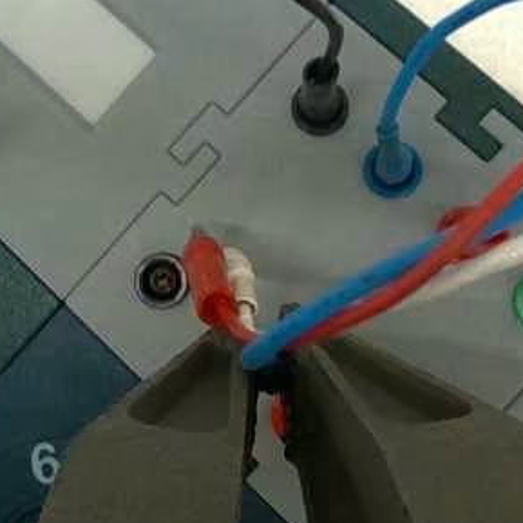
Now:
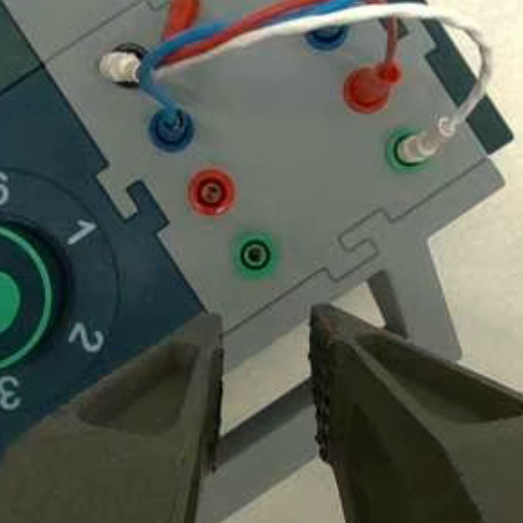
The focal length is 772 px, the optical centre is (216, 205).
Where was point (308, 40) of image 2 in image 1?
[376, 193]
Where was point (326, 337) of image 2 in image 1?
on the gripper
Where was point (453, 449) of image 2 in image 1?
on the gripper
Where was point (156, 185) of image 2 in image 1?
hidden
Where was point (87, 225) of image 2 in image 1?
hidden
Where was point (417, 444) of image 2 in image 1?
on the gripper
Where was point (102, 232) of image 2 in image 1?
hidden
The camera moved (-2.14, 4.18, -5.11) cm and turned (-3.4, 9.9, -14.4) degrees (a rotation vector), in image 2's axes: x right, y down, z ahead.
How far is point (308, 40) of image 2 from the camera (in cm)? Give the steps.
Match in image 1: (376, 193)
Lens distortion: small
With the camera's turn undone = (376, 193) rotated by (3.4, -9.9, 14.4) degrees = (246, 171)
Disparity in y = 171 - 40 = 131 px
Pixels from centre = 171 - 205 = -34 px
Depth = (focal length * move down - pixels from centre * move ahead) / disparity = (772 * 4.18 - (-34) * (-5.11)) / 131 = (3226.96 - 173.74) / 131 = 3053.22 / 131 = 23.3 cm
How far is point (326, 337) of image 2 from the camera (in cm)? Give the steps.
Match in image 1: it moves with the camera, so can't triangulate
Depth by eye: about 12.4 cm
